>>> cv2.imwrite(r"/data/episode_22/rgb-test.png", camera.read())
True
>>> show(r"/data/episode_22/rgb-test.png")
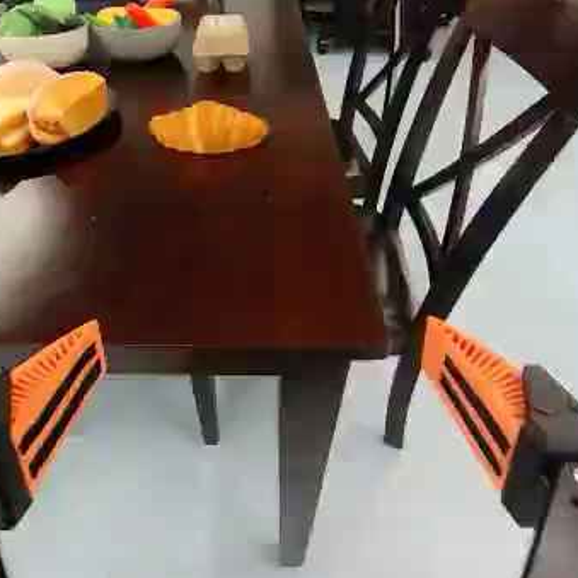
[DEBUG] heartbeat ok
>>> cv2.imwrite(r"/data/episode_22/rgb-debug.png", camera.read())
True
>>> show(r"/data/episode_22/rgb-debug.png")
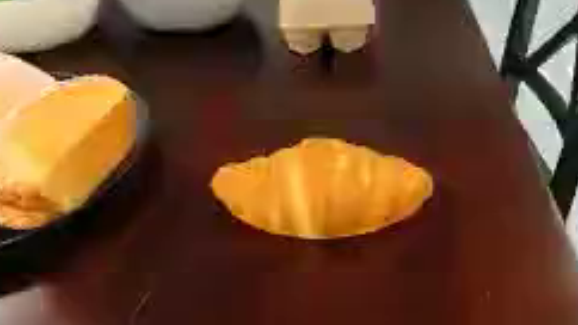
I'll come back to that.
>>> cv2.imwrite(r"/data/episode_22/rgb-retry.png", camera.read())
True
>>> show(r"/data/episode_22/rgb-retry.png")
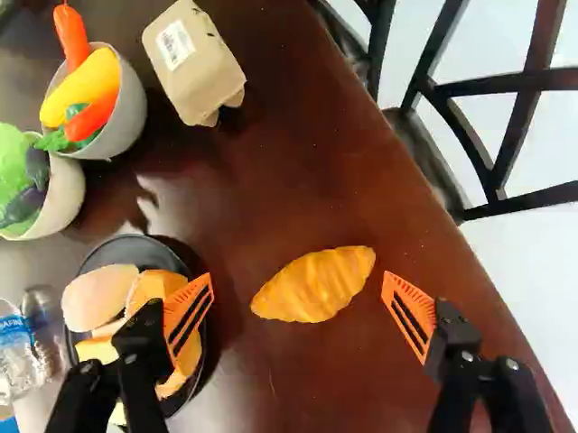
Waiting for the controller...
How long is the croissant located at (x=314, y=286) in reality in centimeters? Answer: close to 12.4 cm
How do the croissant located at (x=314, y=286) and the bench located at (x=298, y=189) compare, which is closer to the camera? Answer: The croissant is closer to the camera.
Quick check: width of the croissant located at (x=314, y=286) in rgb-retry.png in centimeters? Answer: Around 6.5 cm, I'd say.
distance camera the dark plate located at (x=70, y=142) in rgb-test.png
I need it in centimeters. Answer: 50.7 cm or so.
